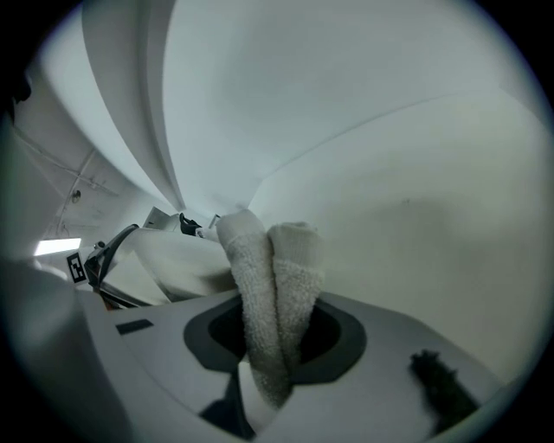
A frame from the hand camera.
Operator: Compared with pixel (362, 207), is pixel (257, 311) closer to the camera? (yes/no)
Robot: Yes.
Operator: Depth reading at pixel (384, 175) in metres?
Robot: 0.143 metres.
Operator: Estimate the distance between the camera and pixel (295, 238). [metres]
Robot: 0.081 metres.
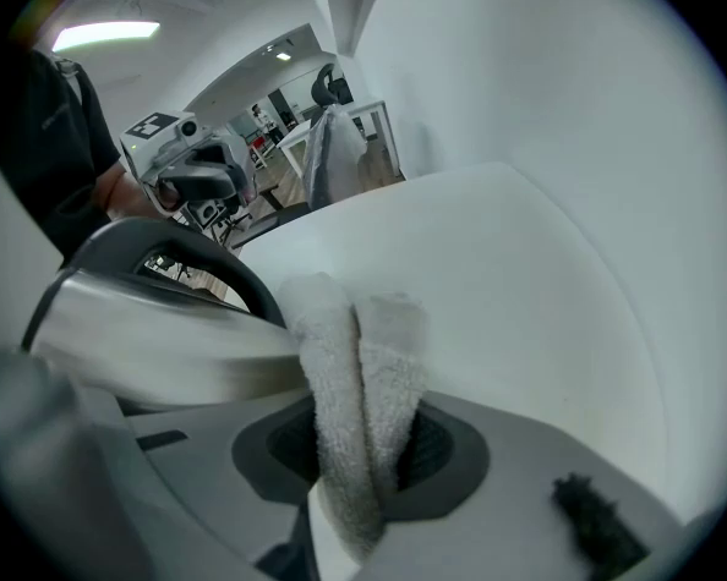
Operator: Compared with pixel (312, 409), is pixel (420, 173) closer to the camera? (yes/no)
Robot: No.
Operator: Depth reading at pixel (192, 246) in metres?
Robot: 0.116 metres.
Operator: Estimate the distance between the camera and pixel (338, 144). [metres]
Robot: 0.598 metres.
